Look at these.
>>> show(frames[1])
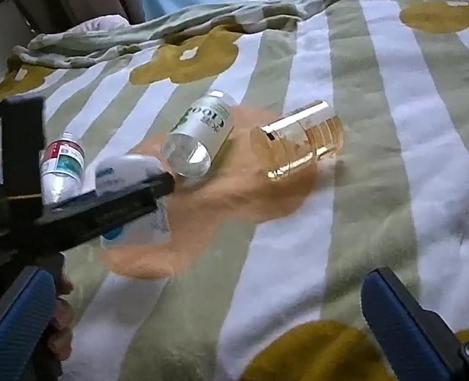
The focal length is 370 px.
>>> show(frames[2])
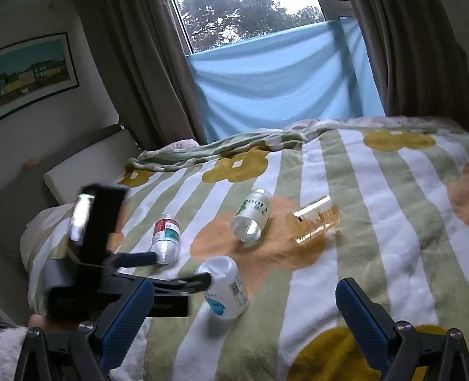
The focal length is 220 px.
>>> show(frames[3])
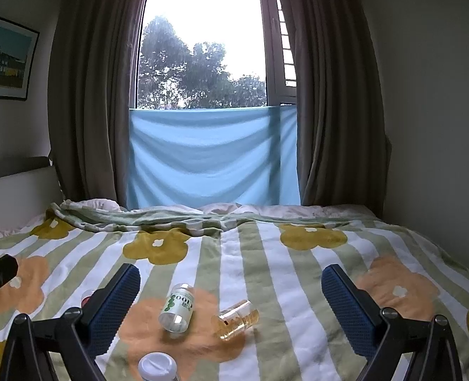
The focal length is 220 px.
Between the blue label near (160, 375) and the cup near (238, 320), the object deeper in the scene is the cup.
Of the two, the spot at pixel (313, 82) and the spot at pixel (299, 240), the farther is the spot at pixel (313, 82).
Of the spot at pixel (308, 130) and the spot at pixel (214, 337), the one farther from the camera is the spot at pixel (308, 130).
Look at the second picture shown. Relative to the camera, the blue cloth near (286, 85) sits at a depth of 43.4 in.
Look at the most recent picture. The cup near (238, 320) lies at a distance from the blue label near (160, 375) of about 7.2 in.
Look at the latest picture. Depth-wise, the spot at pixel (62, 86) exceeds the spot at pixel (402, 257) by 15.2 in.
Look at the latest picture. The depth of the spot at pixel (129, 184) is 48.0 in.
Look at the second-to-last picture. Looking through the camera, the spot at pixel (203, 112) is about 51.1 in away.
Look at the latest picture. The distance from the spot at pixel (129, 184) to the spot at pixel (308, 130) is 42.9 in.
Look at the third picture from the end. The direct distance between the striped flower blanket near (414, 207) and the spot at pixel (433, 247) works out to 1.8 in.
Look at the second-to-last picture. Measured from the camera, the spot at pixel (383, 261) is 9.7 in away.
